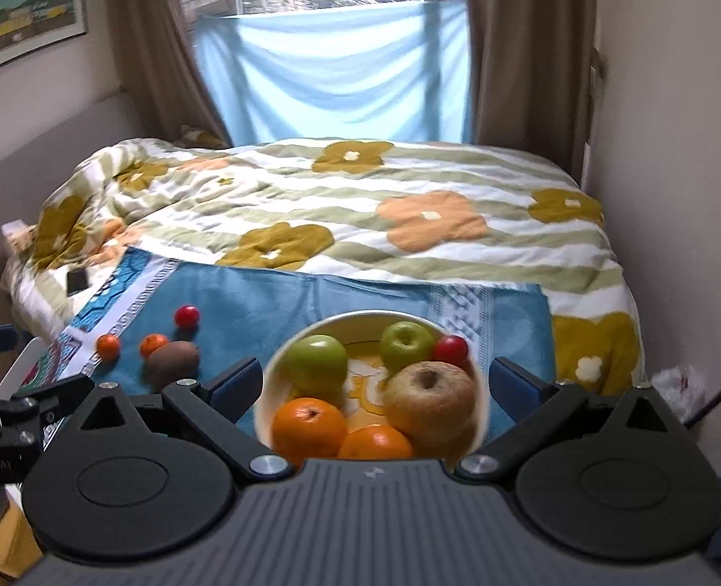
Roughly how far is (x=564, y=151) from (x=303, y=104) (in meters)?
1.182

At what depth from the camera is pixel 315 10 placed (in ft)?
3.895

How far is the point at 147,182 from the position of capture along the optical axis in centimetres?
115.3

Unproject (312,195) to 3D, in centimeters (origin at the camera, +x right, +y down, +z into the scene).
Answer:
(-14.3, -28.5, 102.8)

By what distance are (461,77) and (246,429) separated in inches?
60.77

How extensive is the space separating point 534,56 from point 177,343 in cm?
141.5

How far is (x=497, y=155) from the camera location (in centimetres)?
113.2

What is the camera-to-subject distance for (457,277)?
730 millimetres

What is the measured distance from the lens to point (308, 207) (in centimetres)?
97.2

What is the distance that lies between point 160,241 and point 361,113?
104.4 centimetres

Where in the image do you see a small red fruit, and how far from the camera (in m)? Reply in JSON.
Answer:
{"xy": [451, 349], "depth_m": 0.301}

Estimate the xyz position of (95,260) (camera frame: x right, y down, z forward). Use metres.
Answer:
(-0.833, -0.090, 0.901)

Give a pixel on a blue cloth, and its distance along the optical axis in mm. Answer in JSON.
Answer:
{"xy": [253, 307], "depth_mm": 430}

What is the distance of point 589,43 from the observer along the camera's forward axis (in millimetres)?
860

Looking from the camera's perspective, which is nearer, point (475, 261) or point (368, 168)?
point (475, 261)

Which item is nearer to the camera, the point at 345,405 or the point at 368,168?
the point at 345,405

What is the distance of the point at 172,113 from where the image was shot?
1.542 meters

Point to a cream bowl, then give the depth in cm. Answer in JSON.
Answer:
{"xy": [271, 370], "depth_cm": 32.0}

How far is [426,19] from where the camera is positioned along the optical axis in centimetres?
114.4

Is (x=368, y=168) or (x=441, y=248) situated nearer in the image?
(x=441, y=248)

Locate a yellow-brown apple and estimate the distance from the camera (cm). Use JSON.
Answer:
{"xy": [430, 389], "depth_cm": 25.9}
